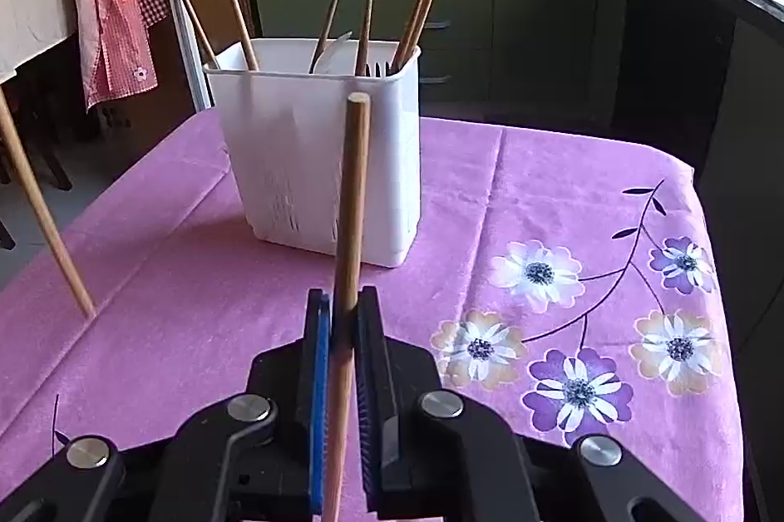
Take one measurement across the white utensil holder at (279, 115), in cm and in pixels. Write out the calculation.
Physical size ~ 16.2 cm
Opposite edges: (312, 39), (313, 251)
Size in the image = sqrt((313 - 312)**2 + (251 - 39)**2) = 212 px
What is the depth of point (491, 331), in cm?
32.2
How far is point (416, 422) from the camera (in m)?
0.076
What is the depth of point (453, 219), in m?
0.422
